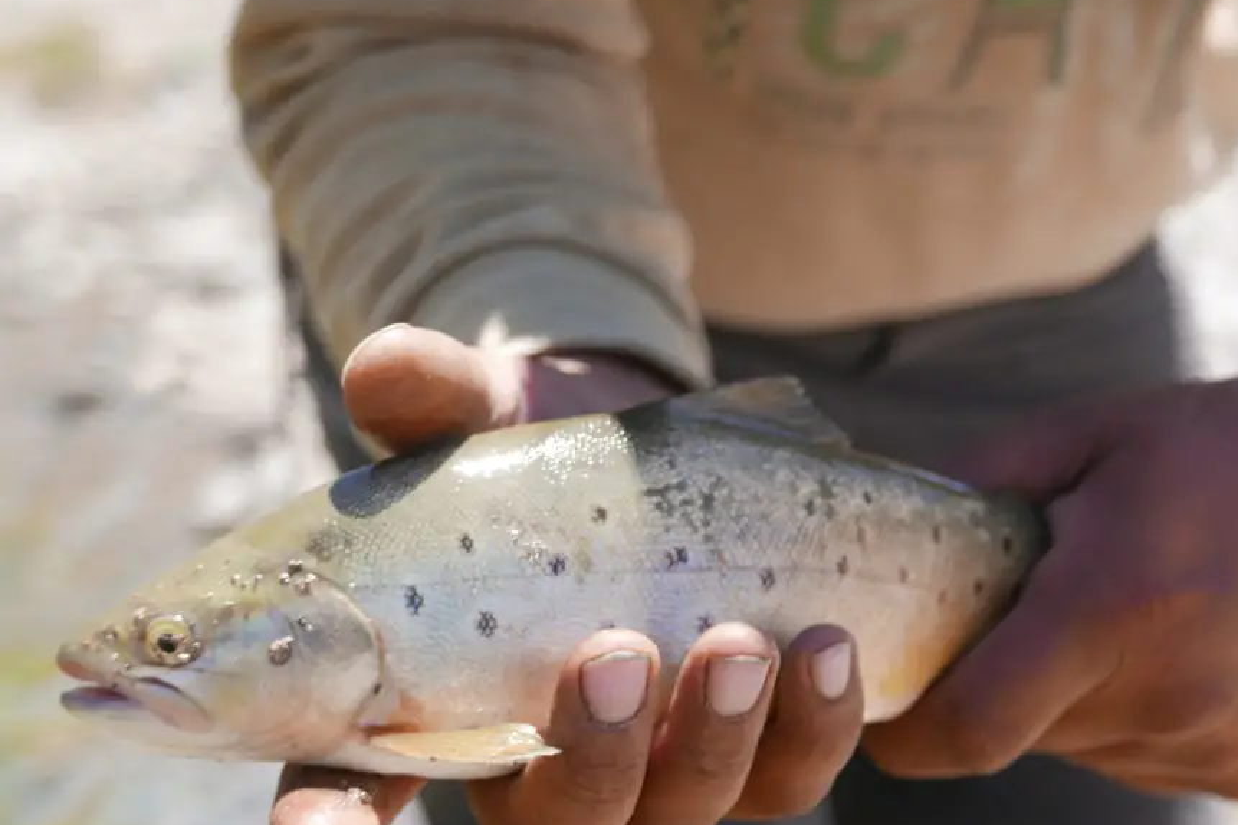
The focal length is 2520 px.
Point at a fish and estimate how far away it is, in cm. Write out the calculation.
Location: (535, 575)
Edges: (63, 670), (1035, 508)
Size in pixels = sqrt((1035 - 63)^2 + (670 - 508)^2) = 985 px
Real size ≈ 28.0 cm
Distance from the camera = focal length * real size / size in pixels = 2520 * 28.0 / 985 = 71.6 cm
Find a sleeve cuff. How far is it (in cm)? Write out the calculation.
Location: (562, 312)
Edges: (430, 289), (703, 339)
Size in pixels = sqrt((703 - 430)^2 + (339 - 289)^2) = 278 px
Real size ≈ 8.5 cm
Distance from the camera = focal length * real size / size in pixels = 2520 * 8.5 / 278 = 77.1 cm
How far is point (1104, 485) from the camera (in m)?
0.80
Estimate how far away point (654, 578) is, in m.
0.72
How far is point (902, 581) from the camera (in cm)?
78.1
